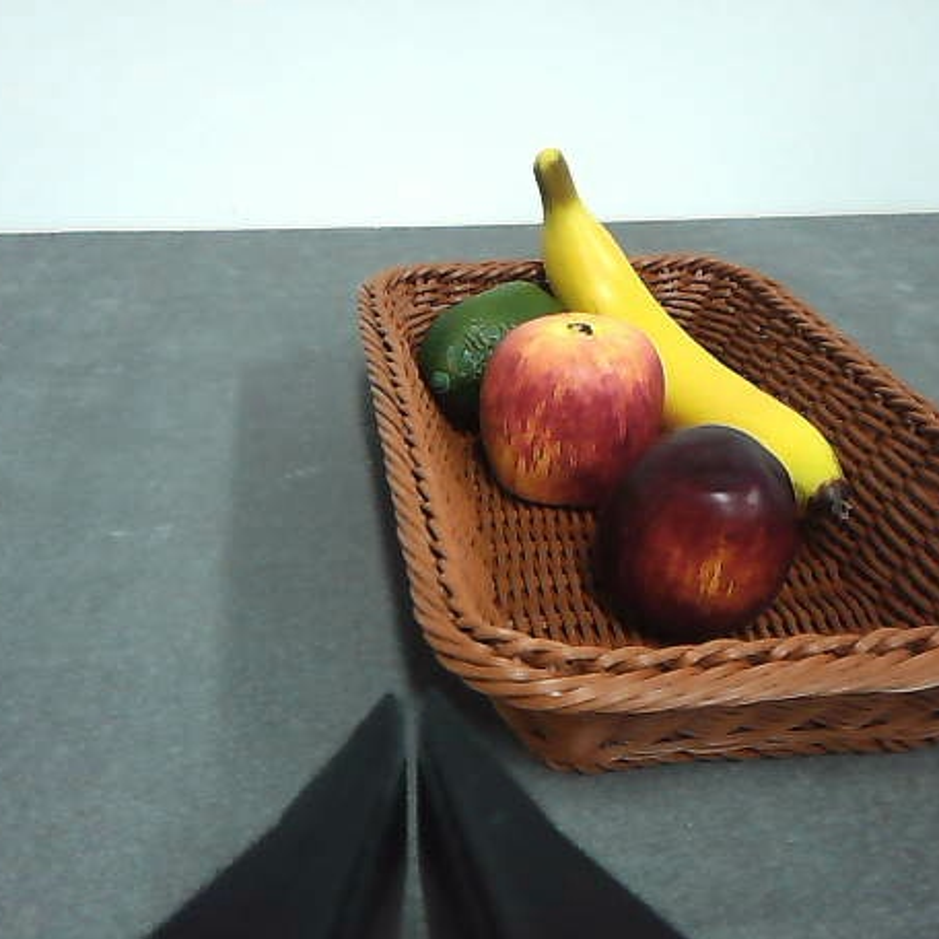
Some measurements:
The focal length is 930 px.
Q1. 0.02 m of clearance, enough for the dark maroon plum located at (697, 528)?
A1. nope

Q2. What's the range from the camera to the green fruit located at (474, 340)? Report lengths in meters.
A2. 0.396 m

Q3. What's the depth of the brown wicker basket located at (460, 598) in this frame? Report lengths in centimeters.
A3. 23.3 cm

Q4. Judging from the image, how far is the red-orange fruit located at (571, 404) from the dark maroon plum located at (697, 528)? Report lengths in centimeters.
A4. 7.7 cm

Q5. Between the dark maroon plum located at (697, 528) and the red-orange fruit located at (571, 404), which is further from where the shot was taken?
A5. the red-orange fruit

